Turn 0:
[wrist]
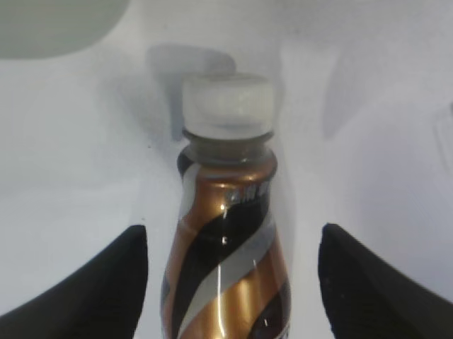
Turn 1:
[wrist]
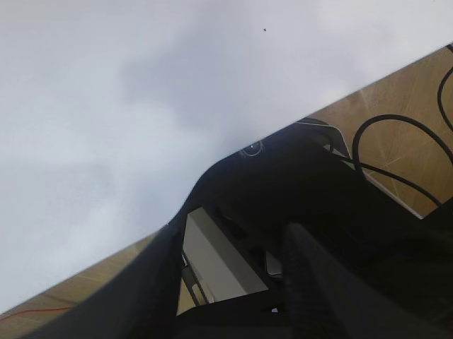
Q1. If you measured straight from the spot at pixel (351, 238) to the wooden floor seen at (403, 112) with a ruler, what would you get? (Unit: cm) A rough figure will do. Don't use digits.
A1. seventy-three centimetres

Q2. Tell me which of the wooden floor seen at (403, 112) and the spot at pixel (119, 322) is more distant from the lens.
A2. the wooden floor seen at (403, 112)

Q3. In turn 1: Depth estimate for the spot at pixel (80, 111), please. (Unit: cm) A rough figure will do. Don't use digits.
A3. twenty-two centimetres

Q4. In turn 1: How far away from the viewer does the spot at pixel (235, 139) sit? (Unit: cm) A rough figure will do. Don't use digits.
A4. twenty-four centimetres

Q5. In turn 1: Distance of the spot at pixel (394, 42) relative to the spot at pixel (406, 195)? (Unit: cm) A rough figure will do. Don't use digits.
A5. ninety-six centimetres

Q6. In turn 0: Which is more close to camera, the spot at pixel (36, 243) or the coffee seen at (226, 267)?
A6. the coffee seen at (226, 267)

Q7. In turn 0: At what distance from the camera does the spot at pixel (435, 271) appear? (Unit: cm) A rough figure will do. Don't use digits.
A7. nineteen centimetres

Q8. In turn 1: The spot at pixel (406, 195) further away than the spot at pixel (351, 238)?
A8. yes

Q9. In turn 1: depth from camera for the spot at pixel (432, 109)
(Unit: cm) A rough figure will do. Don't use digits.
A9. one hundred eight centimetres

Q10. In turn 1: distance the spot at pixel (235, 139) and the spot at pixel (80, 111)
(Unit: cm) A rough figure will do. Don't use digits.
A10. ten centimetres

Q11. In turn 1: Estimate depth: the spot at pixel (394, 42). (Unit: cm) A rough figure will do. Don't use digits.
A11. twenty-seven centimetres

